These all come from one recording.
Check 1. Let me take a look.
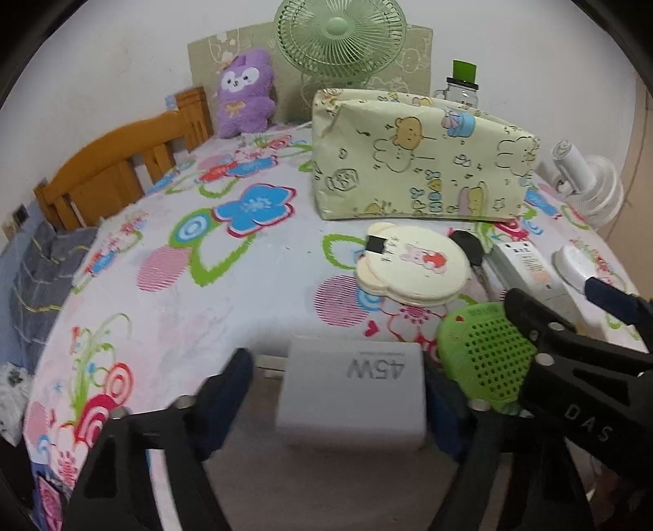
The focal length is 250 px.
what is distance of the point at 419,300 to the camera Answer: 5.6 inches
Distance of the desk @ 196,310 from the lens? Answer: 5.8 inches
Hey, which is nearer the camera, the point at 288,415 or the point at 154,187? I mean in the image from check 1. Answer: The point at 288,415
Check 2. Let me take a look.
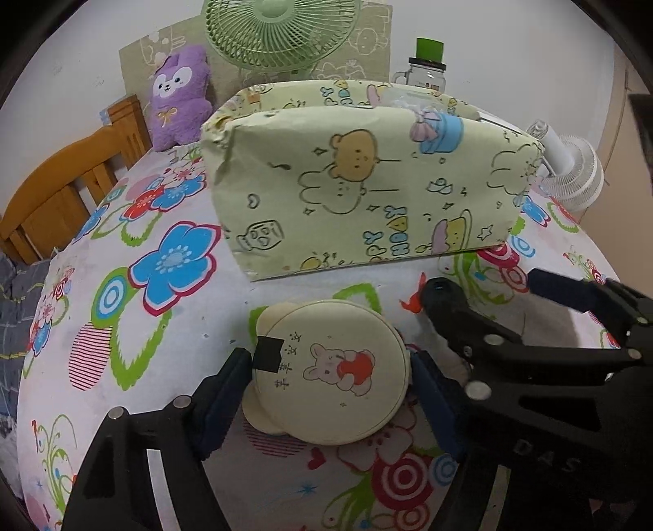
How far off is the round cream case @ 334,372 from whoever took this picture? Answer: 4.3 inches
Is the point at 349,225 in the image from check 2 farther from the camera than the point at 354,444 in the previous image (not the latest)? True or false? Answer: True
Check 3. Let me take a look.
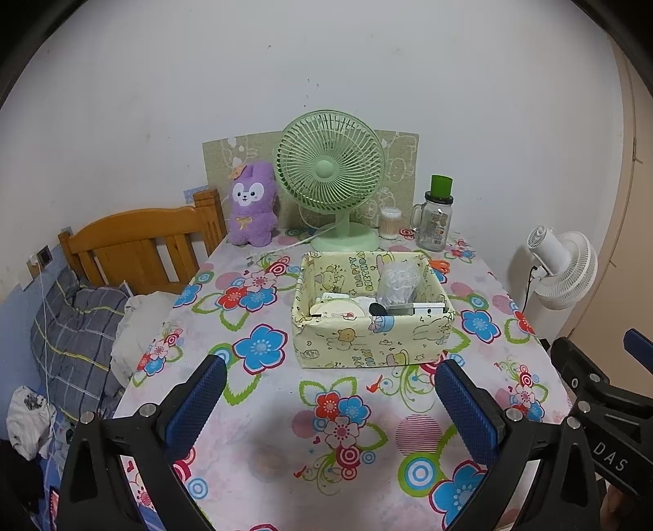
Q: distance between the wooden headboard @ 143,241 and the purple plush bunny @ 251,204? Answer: 18.9 inches
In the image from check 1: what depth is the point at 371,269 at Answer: 6.1 inches
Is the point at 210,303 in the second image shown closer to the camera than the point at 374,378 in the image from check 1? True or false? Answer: False
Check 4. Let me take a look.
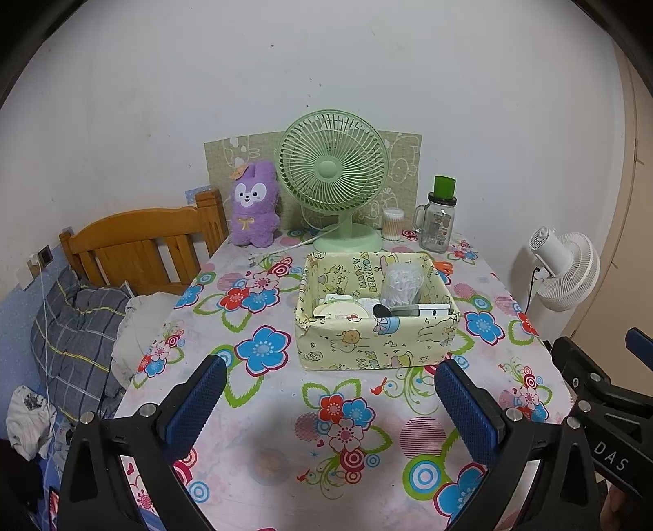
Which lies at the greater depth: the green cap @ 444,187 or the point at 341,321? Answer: The green cap @ 444,187
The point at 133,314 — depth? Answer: 19.9 inches
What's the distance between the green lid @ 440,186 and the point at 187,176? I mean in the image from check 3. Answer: 27.5 inches
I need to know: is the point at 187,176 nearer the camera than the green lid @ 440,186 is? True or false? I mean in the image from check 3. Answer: False
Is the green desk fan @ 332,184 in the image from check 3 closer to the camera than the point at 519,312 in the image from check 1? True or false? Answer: False
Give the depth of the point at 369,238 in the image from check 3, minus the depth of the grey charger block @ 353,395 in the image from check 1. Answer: 20.6 inches
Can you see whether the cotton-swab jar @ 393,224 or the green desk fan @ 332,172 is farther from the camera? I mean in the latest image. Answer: The cotton-swab jar
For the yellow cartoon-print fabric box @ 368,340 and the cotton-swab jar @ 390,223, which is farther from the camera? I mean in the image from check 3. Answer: The cotton-swab jar
